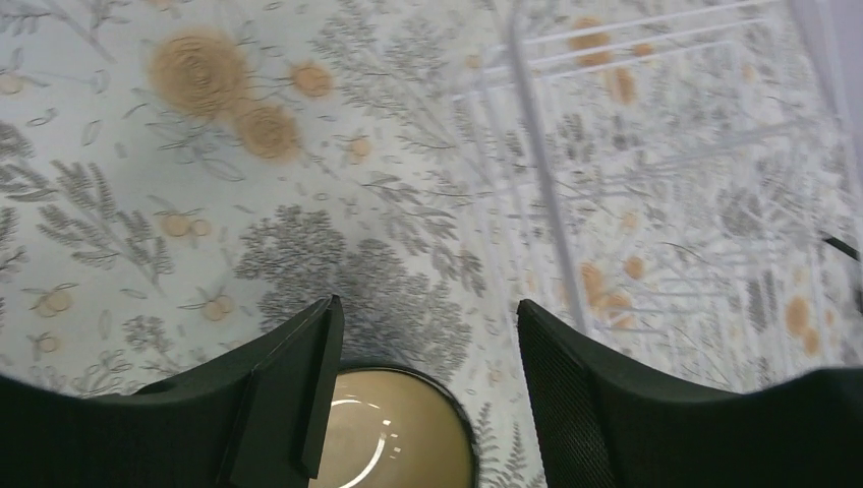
How far should I advance the hand so its fingertips are level with the dish rack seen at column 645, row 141? [metres] Answer: 0.210m
left or right for the dish rack Answer: right
